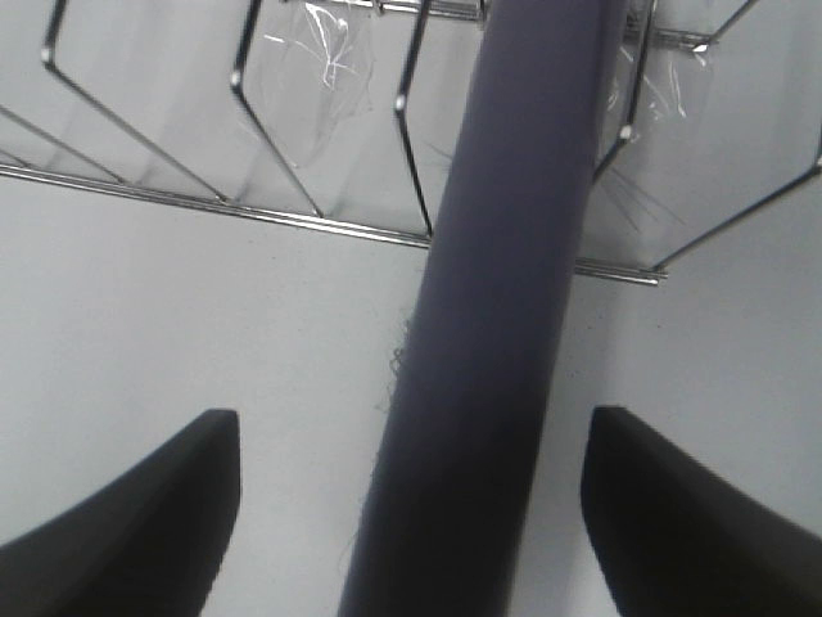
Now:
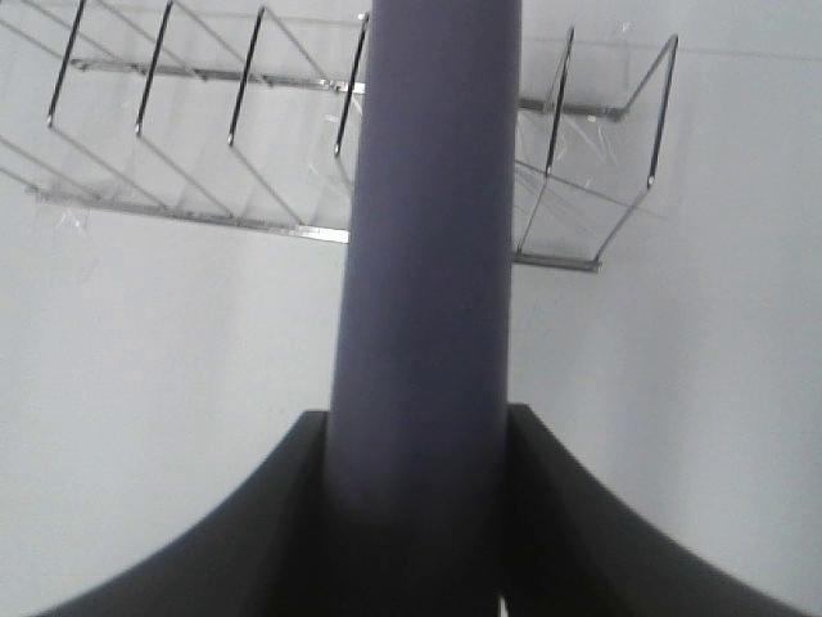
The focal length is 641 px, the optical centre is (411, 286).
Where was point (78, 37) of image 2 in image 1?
out of view
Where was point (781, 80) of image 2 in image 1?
out of view
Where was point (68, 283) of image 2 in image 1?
out of view
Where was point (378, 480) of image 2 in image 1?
moved
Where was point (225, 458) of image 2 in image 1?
hidden
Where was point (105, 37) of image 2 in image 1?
out of view
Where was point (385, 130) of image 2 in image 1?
moved
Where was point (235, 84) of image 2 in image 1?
out of view
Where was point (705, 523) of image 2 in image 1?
out of view
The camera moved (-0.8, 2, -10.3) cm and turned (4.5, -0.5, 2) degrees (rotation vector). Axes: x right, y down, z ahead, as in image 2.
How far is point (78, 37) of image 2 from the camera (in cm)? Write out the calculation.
Same point in image 1: out of view, so can't triangulate
Depth by eye: about 36.7 cm
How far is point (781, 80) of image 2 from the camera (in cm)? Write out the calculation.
Same point in image 1: out of view, so can't triangulate
Depth by eye: about 32.0 cm
